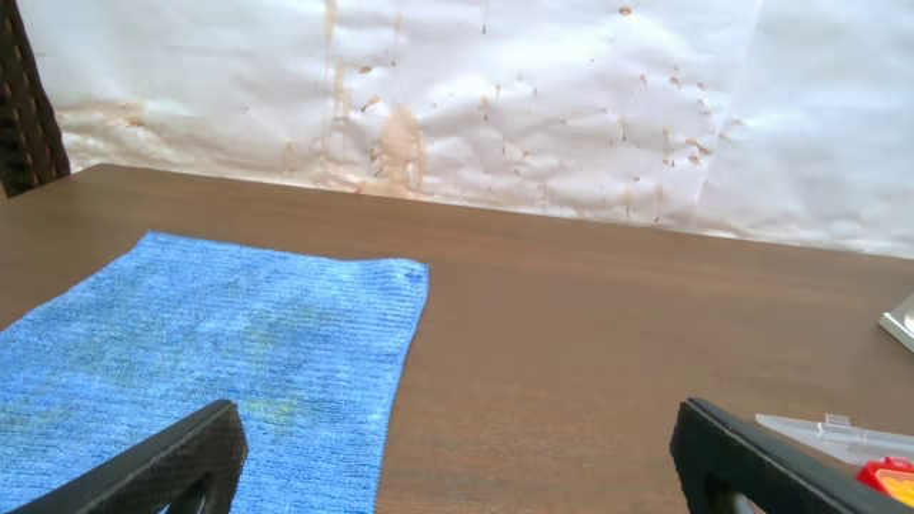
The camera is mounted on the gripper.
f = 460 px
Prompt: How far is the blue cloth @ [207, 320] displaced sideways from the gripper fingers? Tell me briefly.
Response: Relative to the jaws, the side-to-side position of the blue cloth @ [207, 320] is 20.9 cm left.

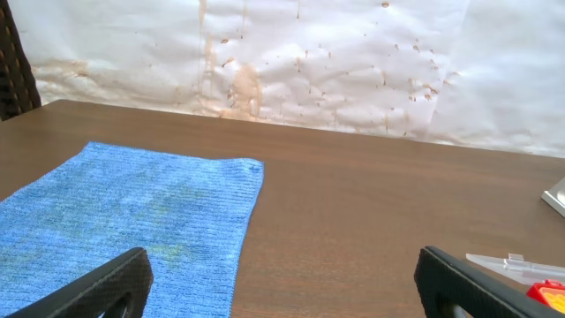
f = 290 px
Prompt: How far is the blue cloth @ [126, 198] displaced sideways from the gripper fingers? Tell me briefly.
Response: Relative to the jaws, the side-to-side position of the blue cloth @ [126, 198] is 20.9 cm left.

